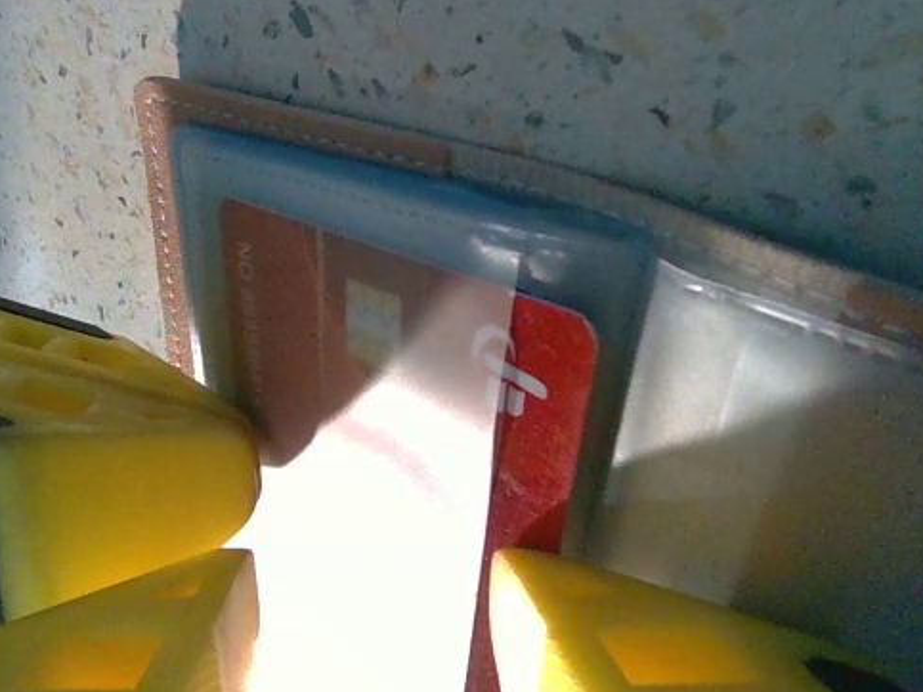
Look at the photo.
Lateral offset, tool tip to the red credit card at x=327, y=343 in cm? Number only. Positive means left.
0.6

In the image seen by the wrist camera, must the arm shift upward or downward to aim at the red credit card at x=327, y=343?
up

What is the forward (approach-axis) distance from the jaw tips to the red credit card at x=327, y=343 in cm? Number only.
1.8

